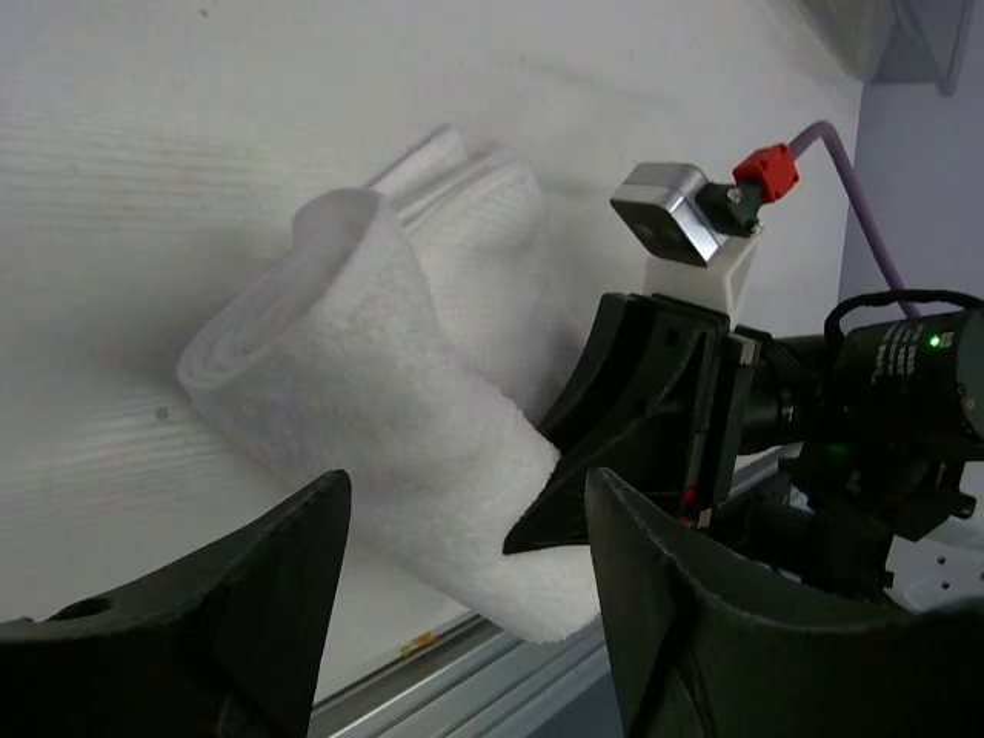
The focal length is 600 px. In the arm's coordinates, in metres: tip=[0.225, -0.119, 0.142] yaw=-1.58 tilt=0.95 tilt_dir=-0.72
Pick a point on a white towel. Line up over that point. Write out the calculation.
White towel: at (388, 357)
Going straight down, the gripper lands at: (351, 426)
Error right in the picture ≈ 0.005 m
Error up in the picture ≈ 0.023 m
Picture right, in the arm's axes = (cos(yaw), sin(yaw)) = (cos(-1.58), sin(-1.58)) = (-0.009, -1.000)
Picture up, in the arm's axes = (-sin(yaw), cos(yaw)) = (1.000, -0.009)
Move = error right × picture right + error up × picture up = 0.005 × (-0.009, -1.000) + 0.023 × (1.000, -0.009) = (0.023, -0.005) m
Goal = tip + move = (0.225, -0.119) + (0.023, -0.005) = (0.248, -0.124) m
Length of the move = √(0.023² + (-0.005)²) = 0.024 m
Lined up to begin with (within 0.02 m)? 0.024 ≥ 0.02, so no
